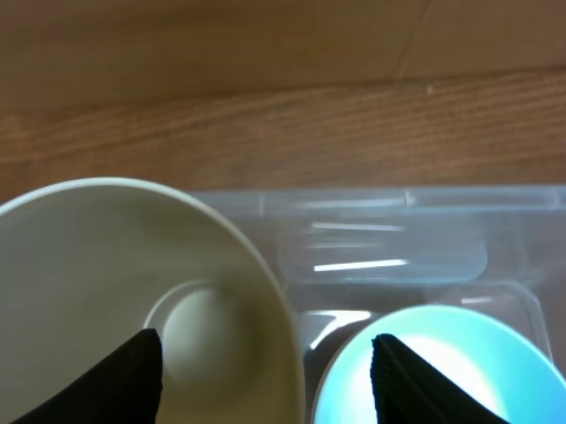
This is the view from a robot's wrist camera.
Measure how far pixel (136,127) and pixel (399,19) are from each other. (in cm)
About 20 cm apart.
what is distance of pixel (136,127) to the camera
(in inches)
12 in from the camera.
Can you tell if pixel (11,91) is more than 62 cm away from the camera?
Nope
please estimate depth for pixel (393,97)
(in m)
Close to 0.31 m.
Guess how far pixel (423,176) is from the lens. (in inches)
It's 11 in away.
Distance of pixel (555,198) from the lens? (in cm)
I'd estimate 14 cm.
